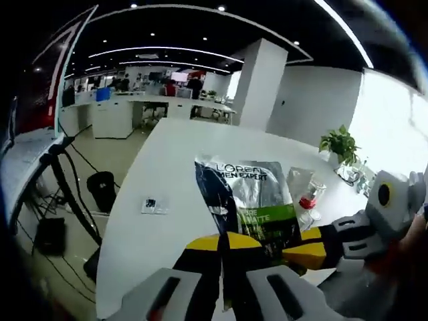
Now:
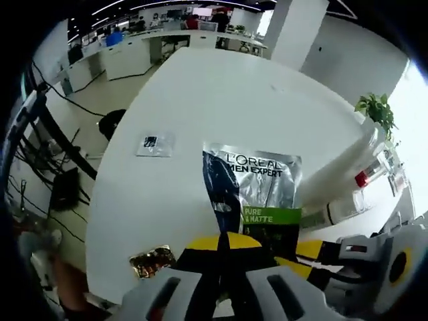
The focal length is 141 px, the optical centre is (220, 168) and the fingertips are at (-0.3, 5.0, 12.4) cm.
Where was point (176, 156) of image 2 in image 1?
[172, 214]
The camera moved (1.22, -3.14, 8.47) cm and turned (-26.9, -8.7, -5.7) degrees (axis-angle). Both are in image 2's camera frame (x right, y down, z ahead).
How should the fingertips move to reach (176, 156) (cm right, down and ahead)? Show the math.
Same point in image 1: (172, 214)
Lens distortion: too large to triangulate
Estimated depth ≈ 22.3 cm
Right of the camera = (x − centre x) × depth ÷ focal length = (176 − 220) × 22.3 ÷ 141 = -7.0 cm
Down from the camera = (y − centre y) × depth ÷ focal length = (156 − 168) × 22.3 ÷ 141 = -1.9 cm
From the fingertips = (right, down, depth) − fingertips = (-7.0, -1.9, 22.3) − (-0.3, 5.0, 12.4) = (-6.7, -6.9, 9.9) cm
Between the fingers? no
